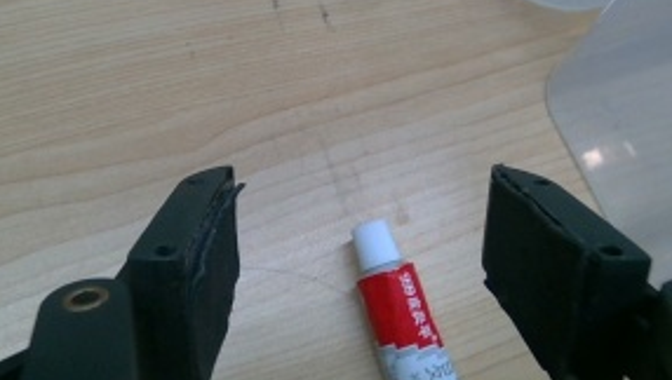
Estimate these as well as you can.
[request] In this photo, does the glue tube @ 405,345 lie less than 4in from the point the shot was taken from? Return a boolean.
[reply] false
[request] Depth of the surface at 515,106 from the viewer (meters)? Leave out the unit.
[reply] 0.232
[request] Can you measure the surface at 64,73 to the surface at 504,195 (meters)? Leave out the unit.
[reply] 0.192
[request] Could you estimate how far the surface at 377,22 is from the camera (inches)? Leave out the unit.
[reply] 9.4
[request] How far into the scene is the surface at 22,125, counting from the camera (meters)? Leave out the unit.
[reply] 0.199
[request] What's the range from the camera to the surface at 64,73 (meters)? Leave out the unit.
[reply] 0.209
